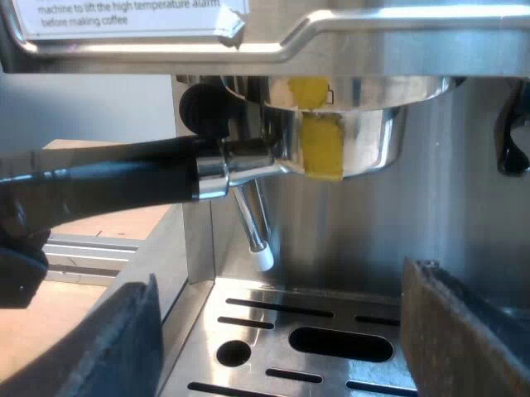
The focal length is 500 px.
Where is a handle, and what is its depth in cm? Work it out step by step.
Position in the image: (50, 188)
Edges: (101, 147), (114, 210)
Size in pixels = sqrt((114 - 101)**2 + (210 - 147)**2) = 64 px
Actual size ~ 2.5 cm
Distance = focal length * actual size / size in pixels = 500 * 2.5 / 64 = 19.5 cm
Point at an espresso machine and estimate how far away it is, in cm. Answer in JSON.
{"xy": [352, 142], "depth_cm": 19.3}
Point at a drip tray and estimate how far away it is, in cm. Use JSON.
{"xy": [258, 342], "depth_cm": 28.2}
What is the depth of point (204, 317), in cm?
30.3
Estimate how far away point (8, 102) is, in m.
1.016
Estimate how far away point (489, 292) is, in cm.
29.4
